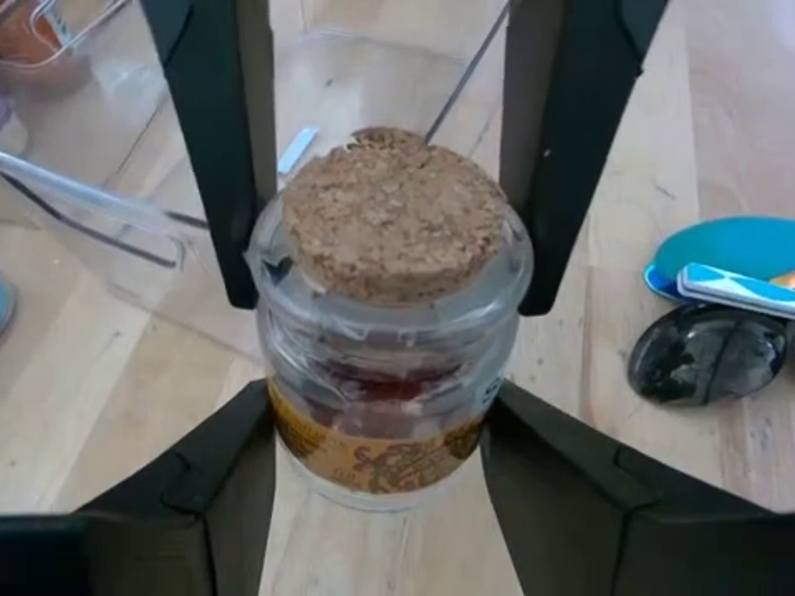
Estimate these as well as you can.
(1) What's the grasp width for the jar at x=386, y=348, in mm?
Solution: 36 millimetres.
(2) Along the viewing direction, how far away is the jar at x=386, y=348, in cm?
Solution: 6.4 centimetres.
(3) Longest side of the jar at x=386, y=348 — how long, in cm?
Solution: 5.8 centimetres.
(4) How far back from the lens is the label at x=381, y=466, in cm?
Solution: 7.9 centimetres.
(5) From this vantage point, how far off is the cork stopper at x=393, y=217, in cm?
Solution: 6.6 centimetres.
